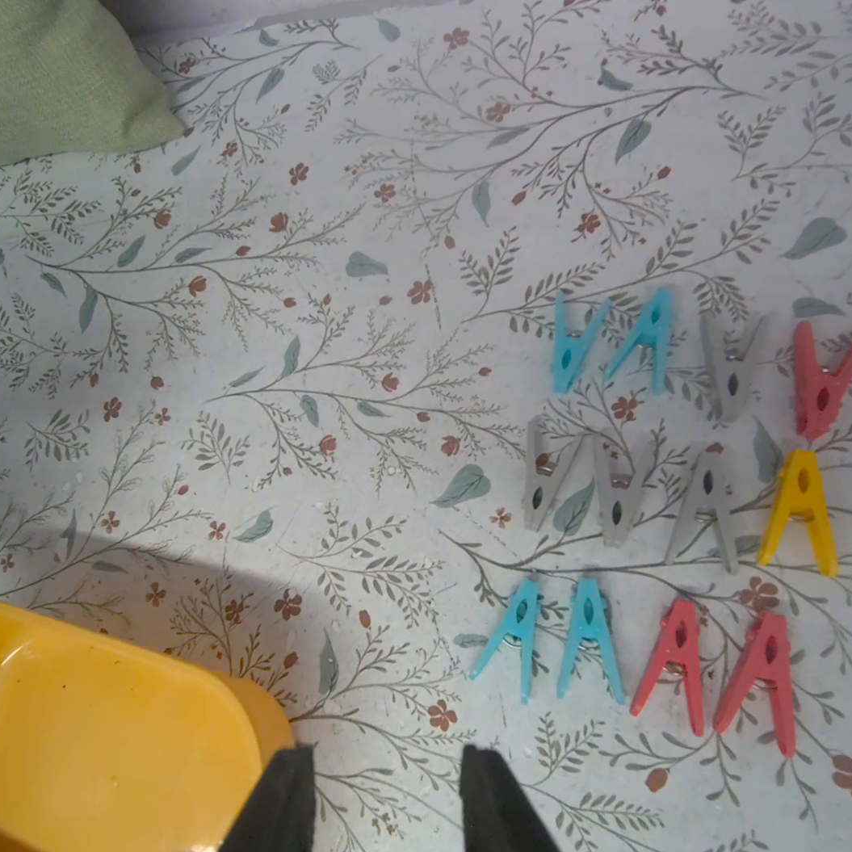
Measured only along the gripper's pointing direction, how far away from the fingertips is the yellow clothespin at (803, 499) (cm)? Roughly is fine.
16 centimetres.
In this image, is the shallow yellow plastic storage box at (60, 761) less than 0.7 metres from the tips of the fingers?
Yes.
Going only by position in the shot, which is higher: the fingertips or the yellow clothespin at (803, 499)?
The yellow clothespin at (803, 499).
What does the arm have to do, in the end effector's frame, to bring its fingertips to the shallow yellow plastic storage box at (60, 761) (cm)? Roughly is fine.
Left by 20 centimetres / down by 21 centimetres / forward by 16 centimetres.
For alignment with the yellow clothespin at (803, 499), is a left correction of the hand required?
No.
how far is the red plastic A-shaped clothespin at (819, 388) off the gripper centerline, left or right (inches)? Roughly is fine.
Right by 8 inches.
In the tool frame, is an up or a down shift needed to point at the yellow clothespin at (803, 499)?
Down.
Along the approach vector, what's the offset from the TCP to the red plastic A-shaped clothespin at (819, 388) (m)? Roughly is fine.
0.19 metres.
